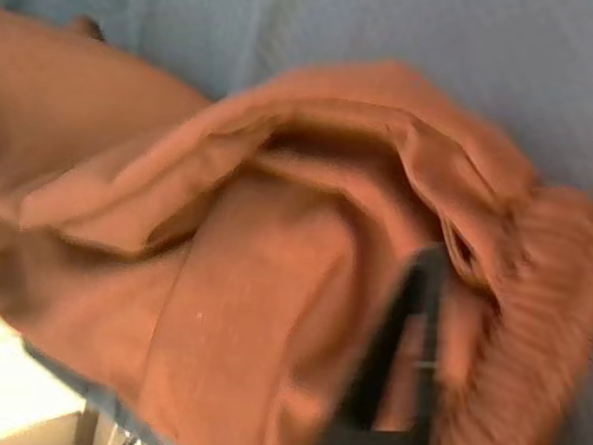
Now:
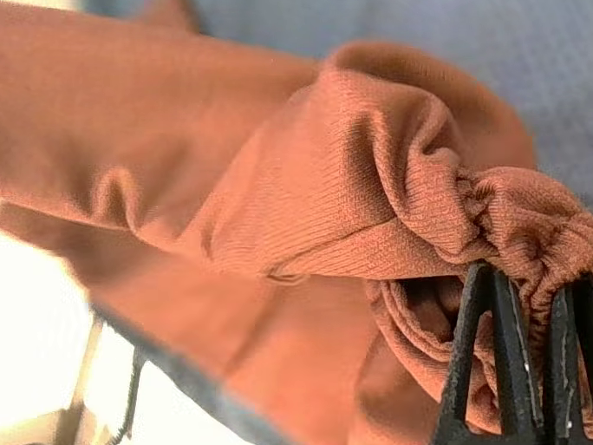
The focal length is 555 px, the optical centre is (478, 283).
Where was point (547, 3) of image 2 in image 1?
[429, 28]
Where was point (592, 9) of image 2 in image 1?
[472, 35]
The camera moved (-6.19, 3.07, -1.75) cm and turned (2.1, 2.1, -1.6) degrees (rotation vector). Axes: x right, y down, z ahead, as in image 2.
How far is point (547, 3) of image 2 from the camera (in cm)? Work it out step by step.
Same point in image 1: (429, 28)
Lens distortion: small
Without the rotation = (429, 28) rotated by (-2.1, -2.1, 1.6) degrees = (416, 50)
Disparity in x = 416 − 547 = -131 px
Pixels from centre = 416 − 478 = -62 px
Depth = (focal length × move right − pixels from centre × move ahead) / disparity = (555 × (-6.19) − (-62) × (-1.75)) / (-131) = (-3435.45 − 108.5) / (-131) = -3543.95 / (-131) = 27.1 cm
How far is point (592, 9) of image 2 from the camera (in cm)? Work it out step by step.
Same point in image 1: (472, 35)
Lens distortion: small
Without the rotation = (472, 35) rotated by (-2.1, -2.1, 1.6) degrees = (458, 58)
Disparity in x = 458 − 592 = -134 px
Pixels from centre = 458 − 478 = -20 px
Depth = (focal length × move right − pixels from centre × move ahead) / disparity = (555 × (-6.19) − (-20) × (-1.75)) / (-134) = (-3435.45 − 35) / (-134) = -3470.45 / (-134) = 25.9 cm
